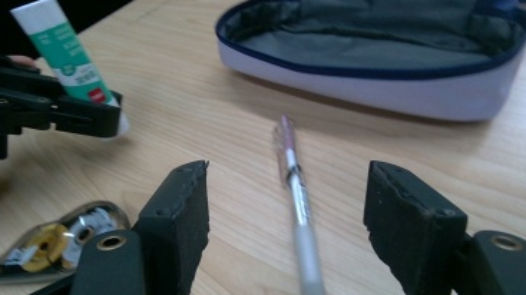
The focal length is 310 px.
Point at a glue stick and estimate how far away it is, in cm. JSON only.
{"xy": [39, 16], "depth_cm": 18.3}
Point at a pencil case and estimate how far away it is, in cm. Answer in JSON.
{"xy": [414, 53], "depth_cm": 24.3}
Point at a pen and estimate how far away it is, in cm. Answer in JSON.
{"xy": [290, 172], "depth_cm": 19.3}
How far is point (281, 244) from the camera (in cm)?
17.3
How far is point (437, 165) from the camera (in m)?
0.185
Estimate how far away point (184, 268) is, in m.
0.073
